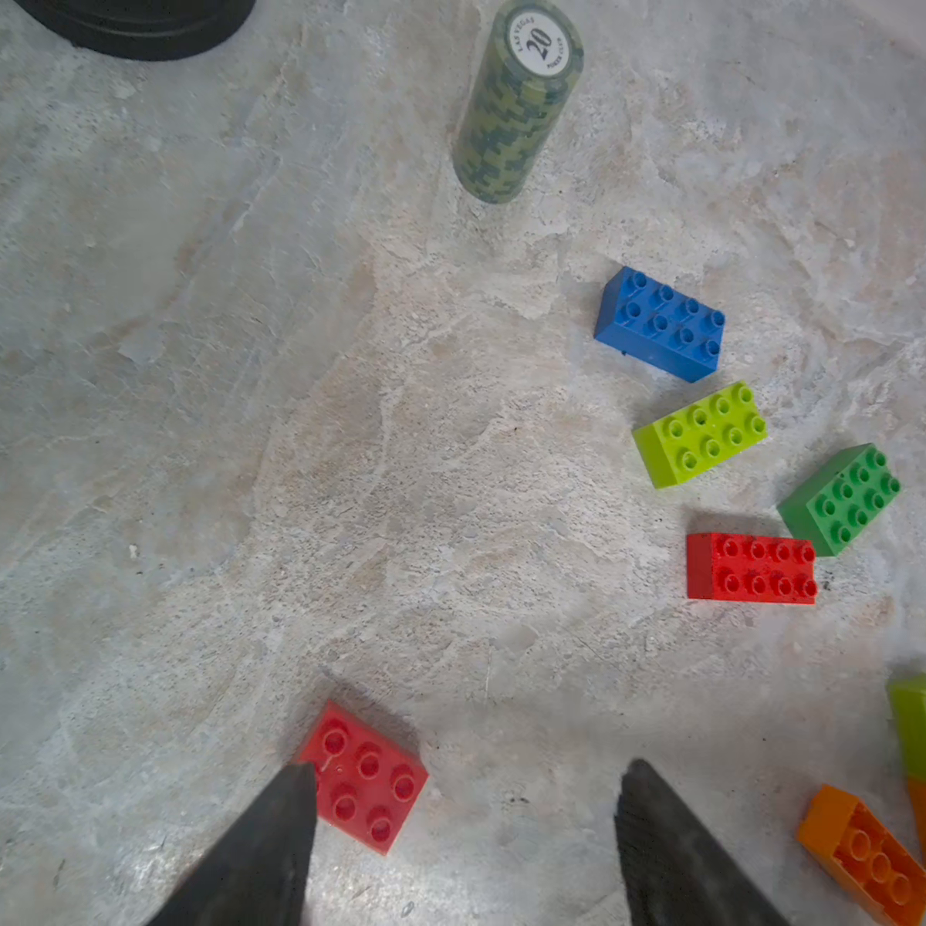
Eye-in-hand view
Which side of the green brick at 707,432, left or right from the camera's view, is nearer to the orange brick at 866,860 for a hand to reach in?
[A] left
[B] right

[B]

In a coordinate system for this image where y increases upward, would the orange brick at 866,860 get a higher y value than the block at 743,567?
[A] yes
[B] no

[B]

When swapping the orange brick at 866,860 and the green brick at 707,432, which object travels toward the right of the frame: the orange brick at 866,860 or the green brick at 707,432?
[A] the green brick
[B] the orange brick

[A]

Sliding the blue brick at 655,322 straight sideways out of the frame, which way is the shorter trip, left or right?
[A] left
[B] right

[B]

